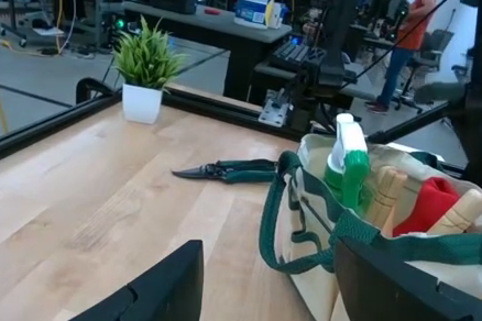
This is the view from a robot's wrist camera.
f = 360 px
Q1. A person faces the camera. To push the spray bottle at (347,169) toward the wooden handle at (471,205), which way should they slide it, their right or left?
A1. left

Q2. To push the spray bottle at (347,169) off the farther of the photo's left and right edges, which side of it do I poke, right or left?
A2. right

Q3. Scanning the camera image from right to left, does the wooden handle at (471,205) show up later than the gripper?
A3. no

